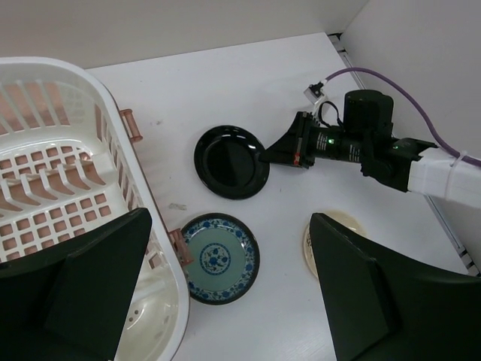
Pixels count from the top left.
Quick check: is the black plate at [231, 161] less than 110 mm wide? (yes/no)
no
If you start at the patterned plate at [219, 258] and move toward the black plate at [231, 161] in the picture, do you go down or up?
up
